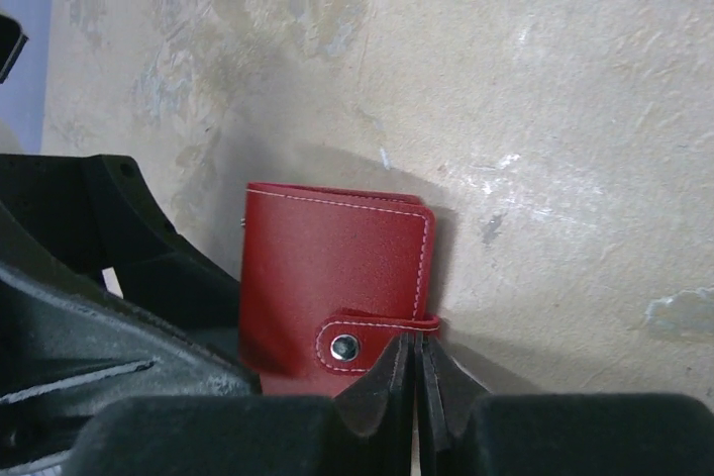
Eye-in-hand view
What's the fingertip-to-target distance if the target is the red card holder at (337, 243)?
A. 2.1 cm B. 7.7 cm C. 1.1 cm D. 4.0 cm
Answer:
D.
